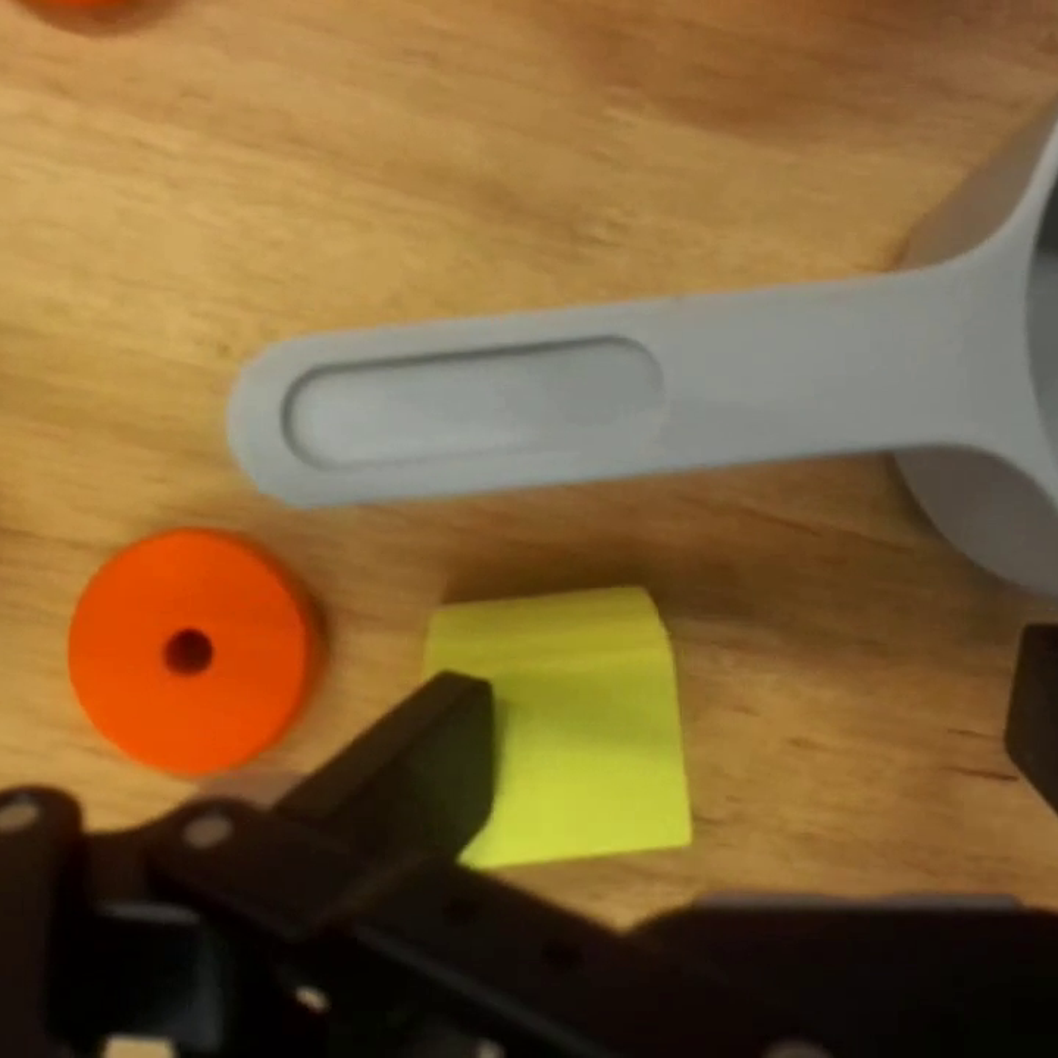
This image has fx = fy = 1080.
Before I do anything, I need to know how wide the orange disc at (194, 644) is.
Roughly 3.6 cm
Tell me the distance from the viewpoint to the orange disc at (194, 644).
Roughly 16.5 cm
